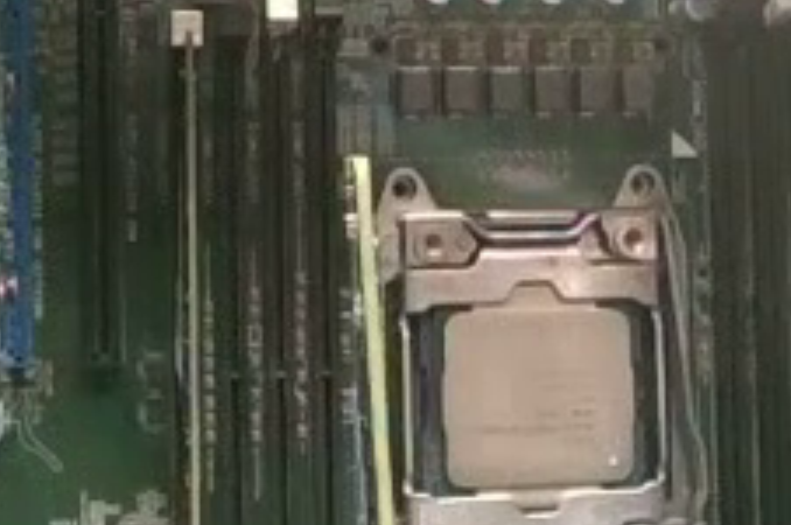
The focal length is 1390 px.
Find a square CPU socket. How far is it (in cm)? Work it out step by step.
Location: (537, 365)
Endpoints: (537, 285), (537, 488)
Size in pixels = 488 - 285 = 203 px
Actual size ≈ 4.5 cm
Depth = focal length × actual size / size in pixels = 1390 × 4.5 / 203 = 30.8 cm
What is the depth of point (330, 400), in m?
0.307
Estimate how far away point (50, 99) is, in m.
0.308
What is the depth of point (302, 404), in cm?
30.9
